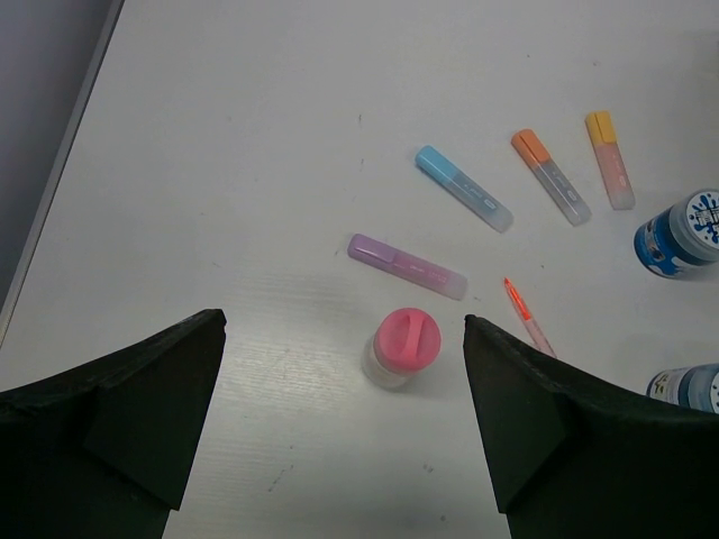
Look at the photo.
How much do the fingers need to go left or right to get in line with the pink bottle at (x=406, y=343) in cm? Return JSON. Use signs: + is right.
Answer:
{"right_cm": 3.5}
Is the fingertip distance to the purple highlighter at (x=365, y=249) shorter than 66 centimetres? Return JSON.
Answer:
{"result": true}
Where's the thin orange pen at (x=533, y=328) relative to the claw, left or right? Return JSON.
Answer:
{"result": "right"}
Horizontally speaking, is the blue highlighter at (x=440, y=168) right of the tool tip? Return JSON.
Answer:
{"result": true}
How far does the TCP still need to travel forward to reach the level of the thin orange pen at (x=533, y=328) in cm? Return JSON.
Answer:
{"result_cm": 14.3}
